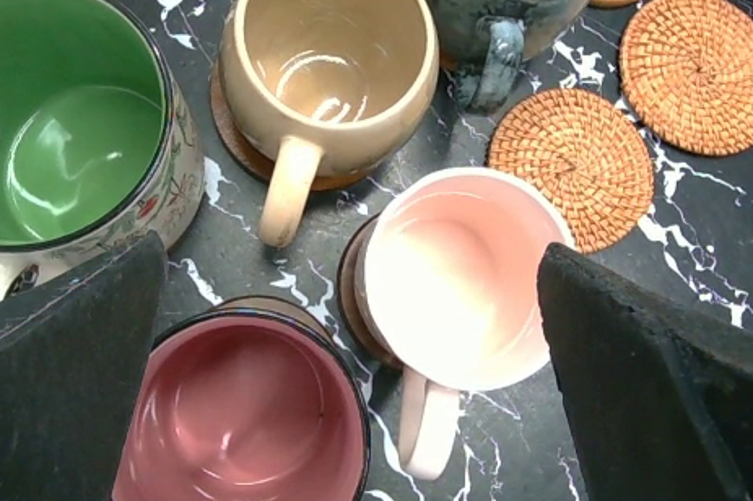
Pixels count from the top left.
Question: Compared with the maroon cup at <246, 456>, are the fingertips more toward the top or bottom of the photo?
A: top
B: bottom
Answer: A

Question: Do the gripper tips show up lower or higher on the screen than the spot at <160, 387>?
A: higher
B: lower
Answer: A

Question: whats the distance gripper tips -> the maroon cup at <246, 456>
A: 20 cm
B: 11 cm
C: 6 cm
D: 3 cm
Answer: A

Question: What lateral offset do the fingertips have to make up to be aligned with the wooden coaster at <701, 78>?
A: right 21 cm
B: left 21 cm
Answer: A

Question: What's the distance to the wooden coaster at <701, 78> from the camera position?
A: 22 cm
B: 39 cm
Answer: B

